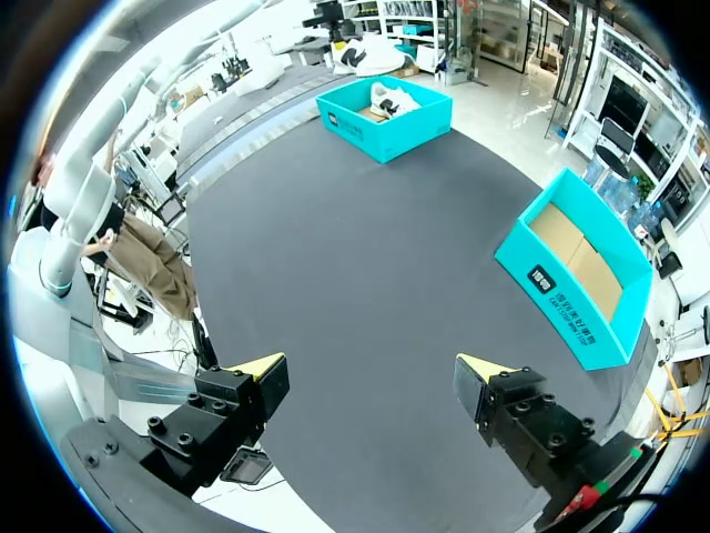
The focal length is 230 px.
From the viewpoint of this photo, the surface at (225,363) is 0.44 meters away.
The camera sees the surface at (383,317) at a depth of 0.45 meters.
The surface at (473,299) lies at roughly 0.44 meters from the camera.
Looking at the surface at (312,185) and the surface at (189,340), the one further back is the surface at (189,340).
Given the surface at (469,398) and the surface at (254,204), the farther one from the lens is the surface at (254,204).
